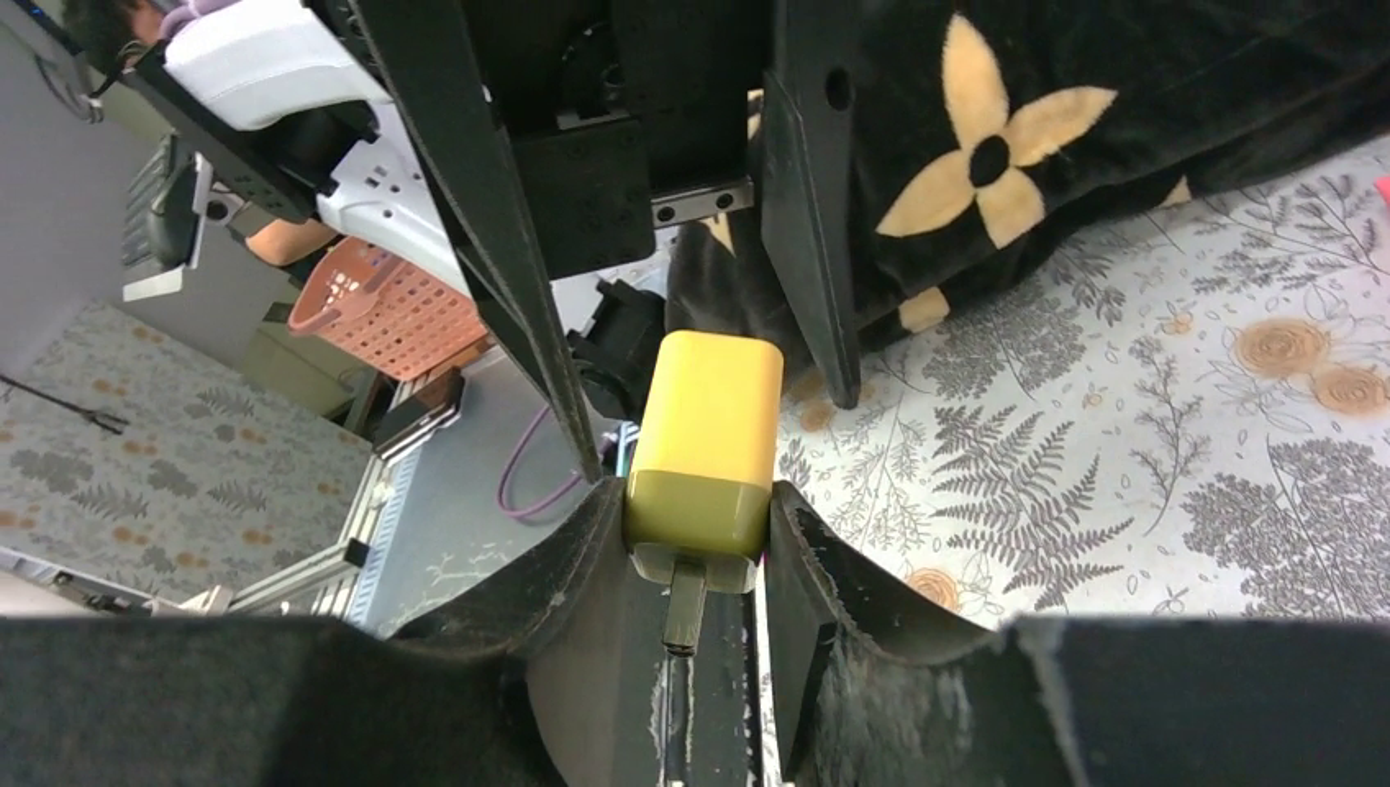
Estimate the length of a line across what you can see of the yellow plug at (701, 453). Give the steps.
Real size ~ 6.1 cm
Endpoints: (683, 655), (713, 335)
Size in the image = sqrt((713 - 683)**2 + (655 - 335)**2) = 321 px
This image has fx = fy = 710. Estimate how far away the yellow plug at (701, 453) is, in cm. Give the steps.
Depth = focal length * real size / size in the image = 710 * 6.1 / 321 = 13.5 cm
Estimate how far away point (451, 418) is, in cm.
90.0
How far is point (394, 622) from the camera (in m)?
0.720
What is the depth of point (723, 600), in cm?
50.0
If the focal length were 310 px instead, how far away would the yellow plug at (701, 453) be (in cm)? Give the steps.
Depth = focal length * real size / size in the image = 310 * 6.1 / 321 = 5.9 cm
